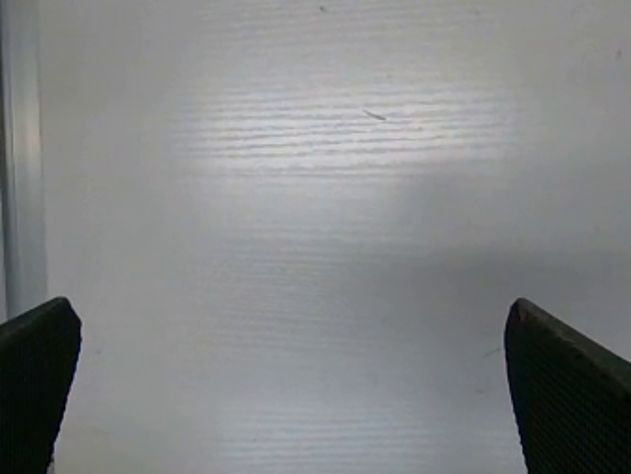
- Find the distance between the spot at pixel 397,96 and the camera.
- ~35.1cm.
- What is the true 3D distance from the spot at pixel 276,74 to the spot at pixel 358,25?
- ~4.6cm.
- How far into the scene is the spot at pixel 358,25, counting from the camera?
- ~35.1cm.
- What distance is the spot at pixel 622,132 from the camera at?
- ~33.7cm.
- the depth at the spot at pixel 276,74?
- ~35.9cm.
